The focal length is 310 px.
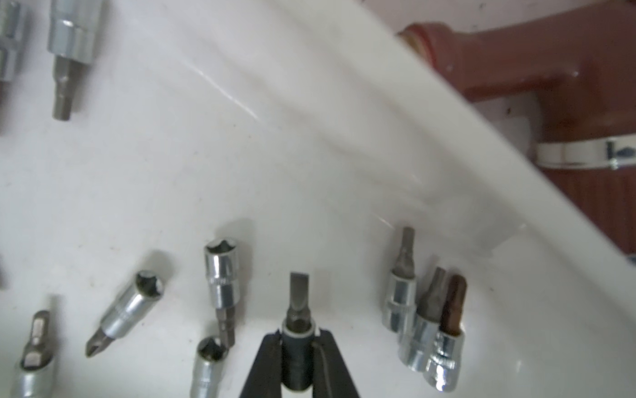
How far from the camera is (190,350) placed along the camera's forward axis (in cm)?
10.9

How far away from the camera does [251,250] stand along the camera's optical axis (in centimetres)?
10.3

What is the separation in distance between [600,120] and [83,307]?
0.164m

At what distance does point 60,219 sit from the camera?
0.089 metres

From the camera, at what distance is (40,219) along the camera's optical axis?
3.47 inches

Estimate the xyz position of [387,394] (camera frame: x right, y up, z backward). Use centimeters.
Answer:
(2.6, -7.0, -12.7)

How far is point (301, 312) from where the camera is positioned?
9.1 cm

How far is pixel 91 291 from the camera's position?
9.7 cm

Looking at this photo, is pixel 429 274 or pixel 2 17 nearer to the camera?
pixel 2 17

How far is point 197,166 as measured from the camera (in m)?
0.092

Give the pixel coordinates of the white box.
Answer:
(287, 120)

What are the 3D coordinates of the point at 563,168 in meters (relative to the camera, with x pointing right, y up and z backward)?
(0.070, 0.009, -0.094)

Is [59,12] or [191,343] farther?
[191,343]

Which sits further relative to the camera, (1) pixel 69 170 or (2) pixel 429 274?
(2) pixel 429 274

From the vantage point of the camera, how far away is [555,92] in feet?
0.296

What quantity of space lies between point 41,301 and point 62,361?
22 millimetres

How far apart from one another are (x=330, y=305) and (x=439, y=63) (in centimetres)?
8.1
